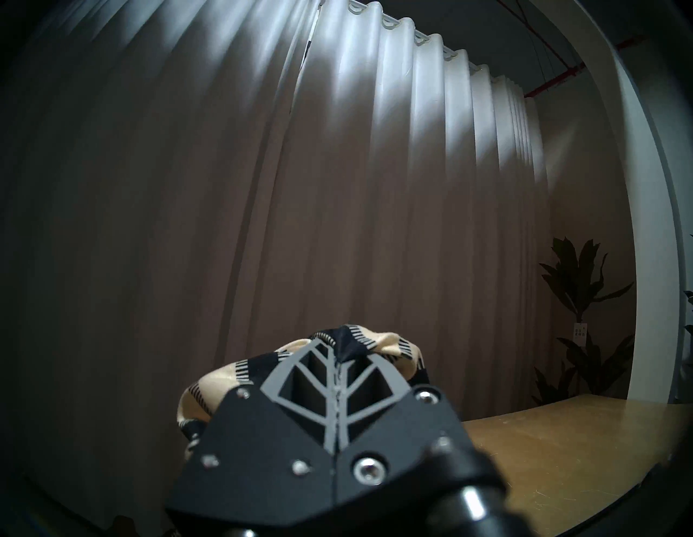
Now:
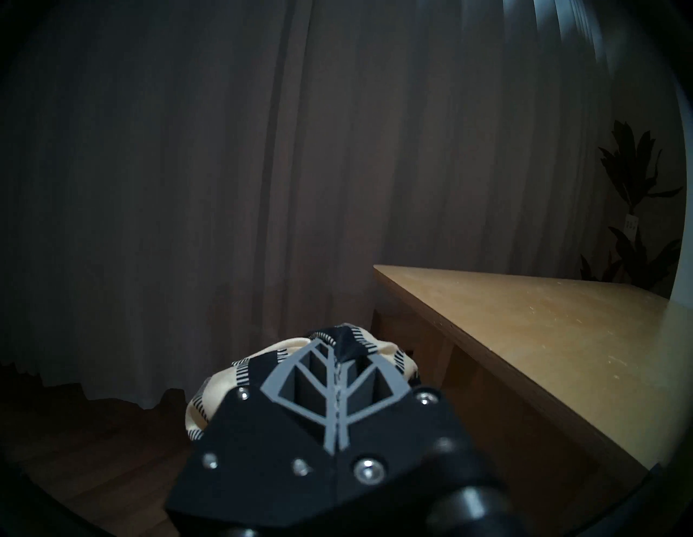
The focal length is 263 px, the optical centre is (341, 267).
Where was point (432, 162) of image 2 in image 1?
[383, 299]
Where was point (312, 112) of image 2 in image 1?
[273, 259]
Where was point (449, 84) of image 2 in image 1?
[395, 230]
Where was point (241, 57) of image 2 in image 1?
[211, 206]
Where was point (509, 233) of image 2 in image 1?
[461, 359]
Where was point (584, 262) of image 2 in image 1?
[539, 374]
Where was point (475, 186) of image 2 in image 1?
[424, 318]
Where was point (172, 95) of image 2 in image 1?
[142, 234]
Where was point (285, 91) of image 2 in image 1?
[250, 240]
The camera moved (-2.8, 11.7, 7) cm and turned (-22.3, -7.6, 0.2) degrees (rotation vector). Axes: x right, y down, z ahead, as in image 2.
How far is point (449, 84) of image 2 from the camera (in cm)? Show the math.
In image 1: (395, 230)
Lens distortion: too large to triangulate
Estimated depth ≈ 96.3 cm
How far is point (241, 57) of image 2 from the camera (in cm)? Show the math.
In image 1: (211, 206)
Lens distortion: too large to triangulate
Estimated depth ≈ 74.9 cm
